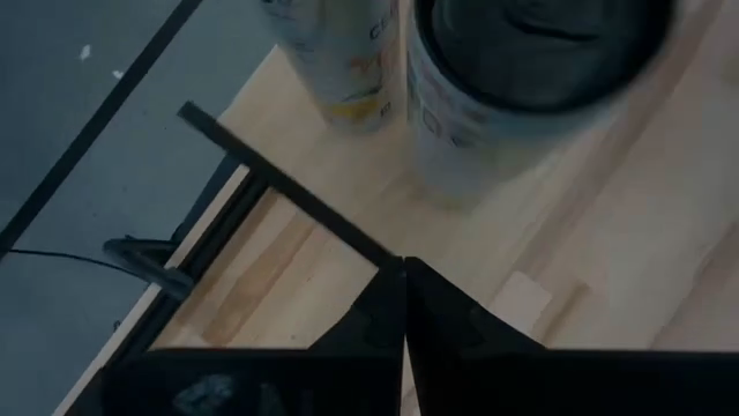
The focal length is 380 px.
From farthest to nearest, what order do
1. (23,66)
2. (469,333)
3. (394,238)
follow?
(23,66) > (394,238) > (469,333)

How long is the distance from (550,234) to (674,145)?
0.488 ft

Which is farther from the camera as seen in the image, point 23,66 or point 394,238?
point 23,66

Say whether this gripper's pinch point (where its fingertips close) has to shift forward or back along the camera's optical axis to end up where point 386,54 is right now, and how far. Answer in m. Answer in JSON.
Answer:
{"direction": "forward", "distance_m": 0.052}

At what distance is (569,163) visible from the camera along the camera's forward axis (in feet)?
1.202

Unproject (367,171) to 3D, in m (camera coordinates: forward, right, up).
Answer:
(0.236, -0.003, 0.025)

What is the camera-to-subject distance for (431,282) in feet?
0.284

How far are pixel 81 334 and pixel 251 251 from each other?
1.331 meters

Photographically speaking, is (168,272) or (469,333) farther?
(168,272)

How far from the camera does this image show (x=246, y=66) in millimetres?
1352

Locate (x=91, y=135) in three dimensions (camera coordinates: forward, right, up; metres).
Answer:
(1.380, -1.046, 0.282)

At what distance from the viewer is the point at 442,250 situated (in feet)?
1.209

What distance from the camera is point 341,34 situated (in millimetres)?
132

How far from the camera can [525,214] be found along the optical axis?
14.37 inches

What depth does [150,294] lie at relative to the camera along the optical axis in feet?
1.240

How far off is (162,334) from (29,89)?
163.3cm

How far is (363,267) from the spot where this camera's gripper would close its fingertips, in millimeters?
269

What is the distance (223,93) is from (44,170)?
2.431 ft

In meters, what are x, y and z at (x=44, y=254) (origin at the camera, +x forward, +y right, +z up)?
(1.345, -1.192, -0.157)

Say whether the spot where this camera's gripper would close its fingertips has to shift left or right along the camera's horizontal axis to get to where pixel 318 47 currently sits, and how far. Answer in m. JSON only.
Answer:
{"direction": "left", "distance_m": 0.030}

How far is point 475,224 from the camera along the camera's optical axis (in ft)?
1.210

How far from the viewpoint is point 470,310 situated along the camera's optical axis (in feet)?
0.237

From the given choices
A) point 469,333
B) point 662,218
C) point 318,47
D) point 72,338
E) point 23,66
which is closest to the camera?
point 469,333

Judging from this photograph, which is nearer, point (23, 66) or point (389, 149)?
point (389, 149)

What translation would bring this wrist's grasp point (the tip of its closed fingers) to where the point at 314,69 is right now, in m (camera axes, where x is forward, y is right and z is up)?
(0.048, -0.034, 0.079)

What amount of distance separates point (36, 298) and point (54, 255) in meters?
0.163

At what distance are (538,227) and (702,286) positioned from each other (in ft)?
0.505
